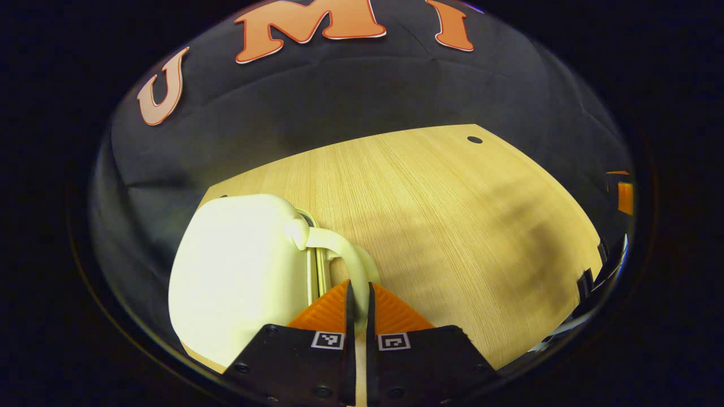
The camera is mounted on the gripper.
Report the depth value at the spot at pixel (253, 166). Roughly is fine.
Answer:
~54 cm
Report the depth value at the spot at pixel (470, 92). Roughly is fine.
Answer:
~36 cm
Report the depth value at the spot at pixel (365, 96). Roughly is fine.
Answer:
~41 cm
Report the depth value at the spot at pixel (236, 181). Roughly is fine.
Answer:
~53 cm
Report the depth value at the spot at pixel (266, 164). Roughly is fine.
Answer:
~55 cm
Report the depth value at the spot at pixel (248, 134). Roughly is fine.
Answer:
~42 cm
